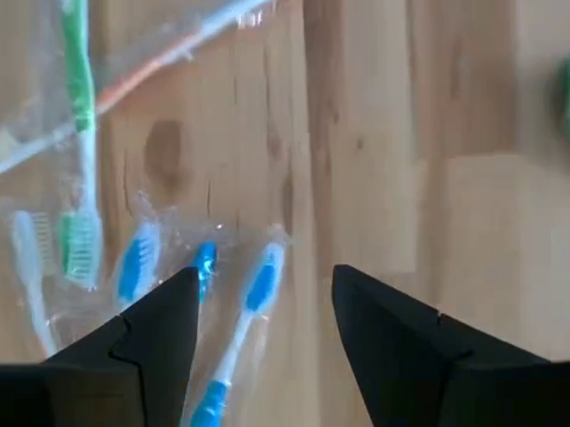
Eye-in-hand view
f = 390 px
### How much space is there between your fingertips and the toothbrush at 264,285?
roughly 63 mm

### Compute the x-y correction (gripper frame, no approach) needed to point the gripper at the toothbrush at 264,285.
right 2 mm, then down 34 mm

